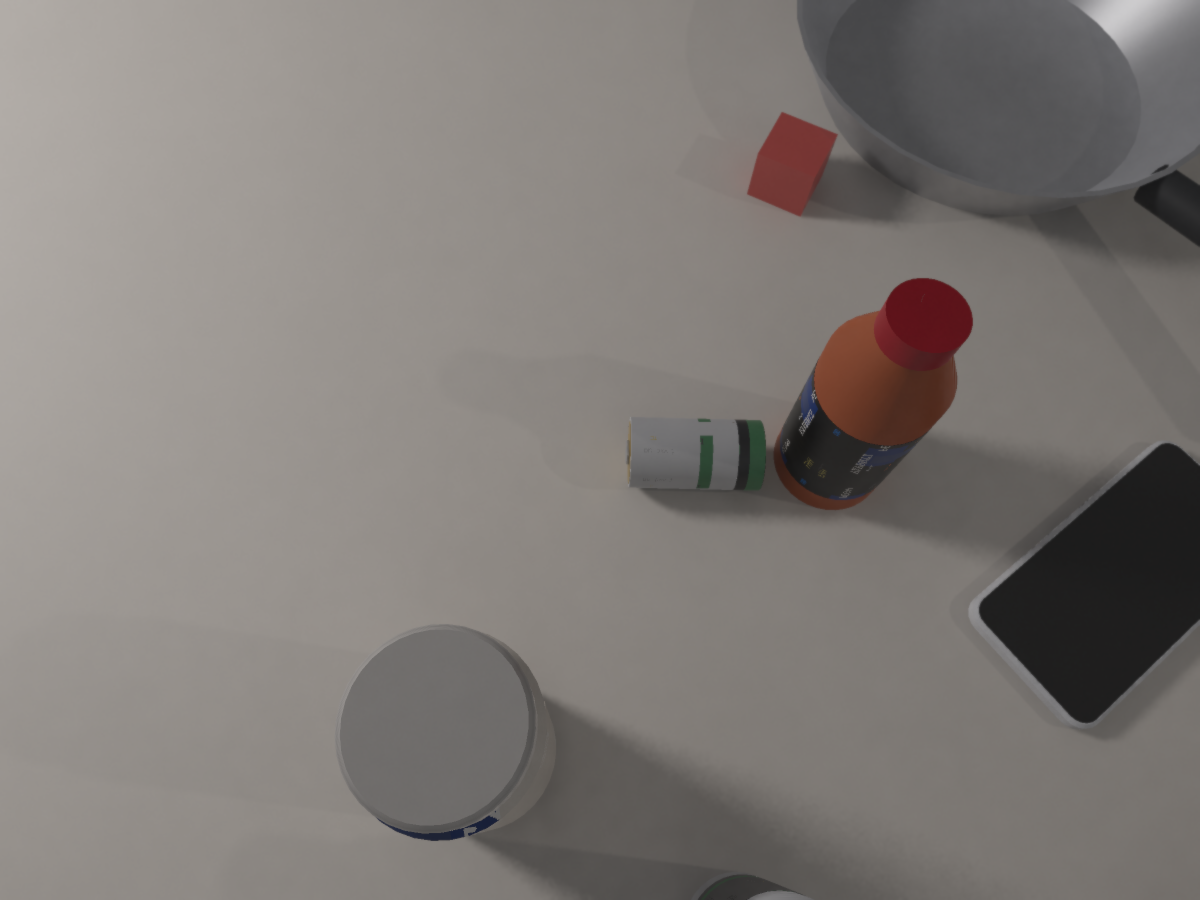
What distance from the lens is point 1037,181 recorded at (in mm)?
482

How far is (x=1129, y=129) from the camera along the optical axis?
49.7cm

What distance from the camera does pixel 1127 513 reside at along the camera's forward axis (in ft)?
1.320

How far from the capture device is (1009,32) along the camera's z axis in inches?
20.67

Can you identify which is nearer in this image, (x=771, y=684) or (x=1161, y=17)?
(x=771, y=684)

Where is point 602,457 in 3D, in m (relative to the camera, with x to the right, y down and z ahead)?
(0.001, 0.004, 0.417)

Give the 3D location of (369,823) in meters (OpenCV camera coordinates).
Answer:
(-0.095, 0.154, 0.353)

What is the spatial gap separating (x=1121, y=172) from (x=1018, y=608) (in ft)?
0.867

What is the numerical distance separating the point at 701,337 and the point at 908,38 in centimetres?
24.7

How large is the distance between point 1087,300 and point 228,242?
1.508 ft

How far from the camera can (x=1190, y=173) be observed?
491mm

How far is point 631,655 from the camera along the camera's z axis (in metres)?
0.381

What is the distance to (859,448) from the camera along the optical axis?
1.121ft

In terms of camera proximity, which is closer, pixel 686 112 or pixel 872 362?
pixel 872 362

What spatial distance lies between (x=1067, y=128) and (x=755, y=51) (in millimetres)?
186

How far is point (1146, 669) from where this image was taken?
375 millimetres

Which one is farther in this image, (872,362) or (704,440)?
(704,440)
